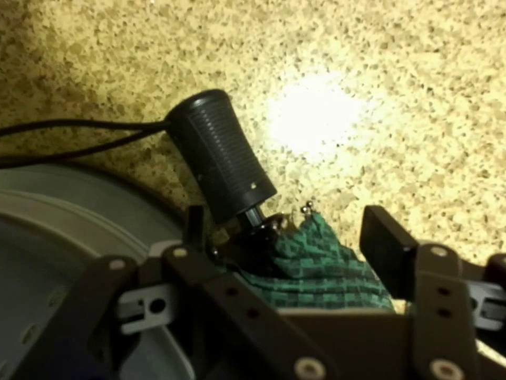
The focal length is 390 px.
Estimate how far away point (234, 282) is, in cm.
10.1
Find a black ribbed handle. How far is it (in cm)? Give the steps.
Position in the image: (204, 130)
Edges: (189, 97), (246, 210)
Span in pixels = √((246 − 189)² + (210 − 97)²) = 127 px
True span ≈ 5.5 cm
Distance from the camera = focal length × true span ÷ span in pixels = 390 × 5.5 ÷ 127 = 16.9 cm
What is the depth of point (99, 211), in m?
0.175
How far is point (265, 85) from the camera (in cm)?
21.0
